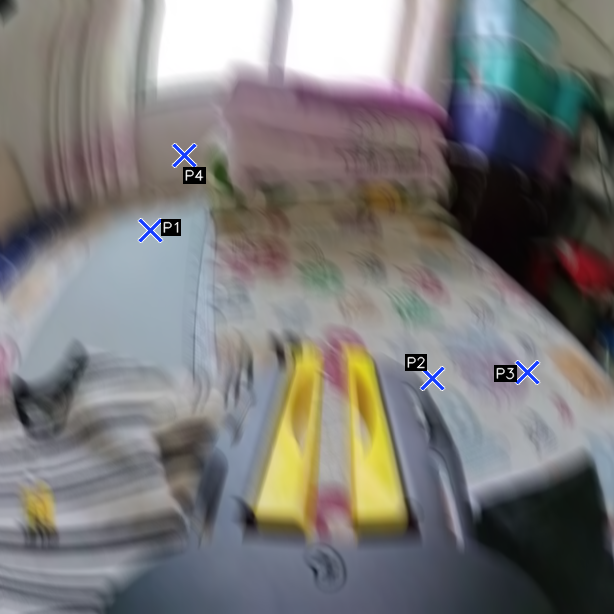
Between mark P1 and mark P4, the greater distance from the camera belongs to mark P4.
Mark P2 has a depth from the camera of 0.53 m.
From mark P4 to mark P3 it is 2.21 m.
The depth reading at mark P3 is 0.55 m.
